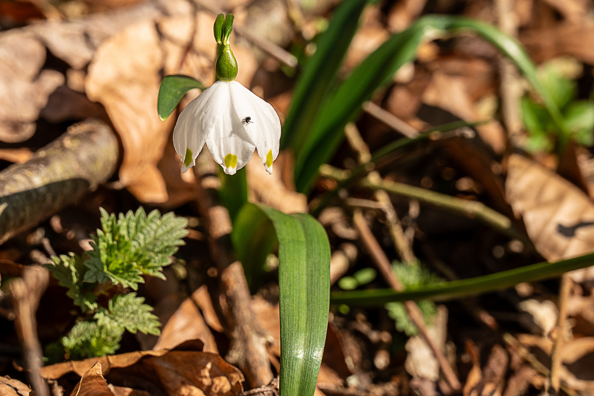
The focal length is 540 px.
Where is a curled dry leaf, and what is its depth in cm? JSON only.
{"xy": [133, 104], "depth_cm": 19.1}
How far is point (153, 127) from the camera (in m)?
0.190
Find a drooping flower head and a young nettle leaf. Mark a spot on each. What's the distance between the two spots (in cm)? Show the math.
Drooping flower head: at (227, 117), depth ≈ 12.4 cm
Young nettle leaf: at (112, 268), depth ≈ 13.6 cm
Difference across the image ≈ 4.7 cm
Depth difference = 13.6 - 12.4 = 1.2 cm
Total distance = sqrt(difference across the image^2 + depth difference^2) = sqrt(4.7^2 + 1.2^2) = 4.9 cm
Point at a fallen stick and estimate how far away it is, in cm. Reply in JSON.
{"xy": [231, 281], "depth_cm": 16.0}
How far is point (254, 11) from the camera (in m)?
0.245
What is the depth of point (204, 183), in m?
0.175
